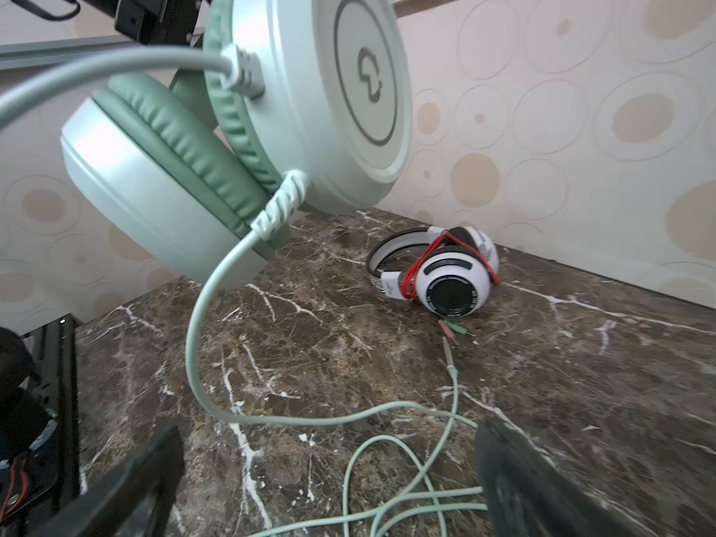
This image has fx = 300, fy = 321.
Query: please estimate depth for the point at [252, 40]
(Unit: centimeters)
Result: around 9.9 centimetres
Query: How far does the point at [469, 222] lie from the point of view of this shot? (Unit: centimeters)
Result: around 68.2 centimetres
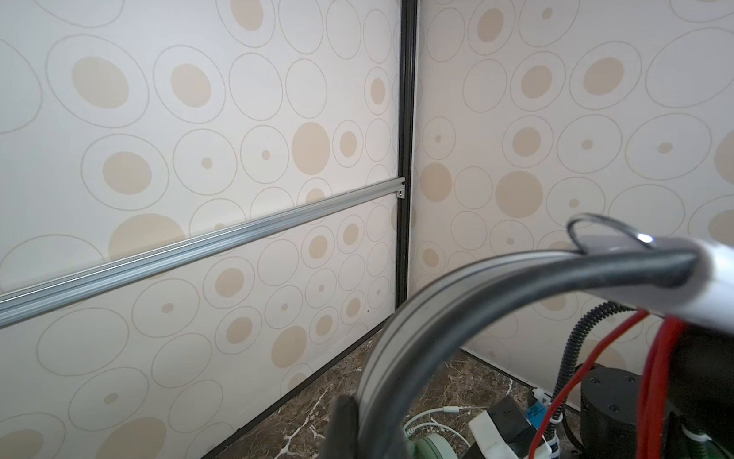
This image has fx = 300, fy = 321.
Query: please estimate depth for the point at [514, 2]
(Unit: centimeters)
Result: around 62.7 centimetres
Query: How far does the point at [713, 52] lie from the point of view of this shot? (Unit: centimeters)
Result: around 46.8 centimetres
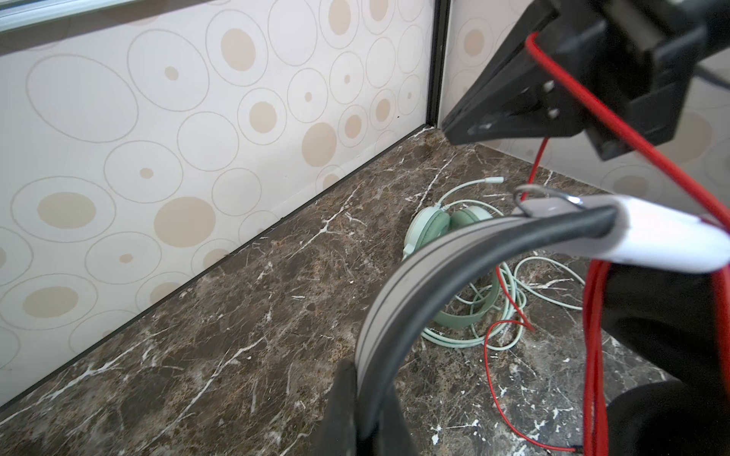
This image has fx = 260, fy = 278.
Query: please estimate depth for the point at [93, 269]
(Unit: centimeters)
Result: around 43.9 centimetres
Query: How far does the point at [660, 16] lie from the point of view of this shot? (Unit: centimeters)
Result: around 10.1 centimetres
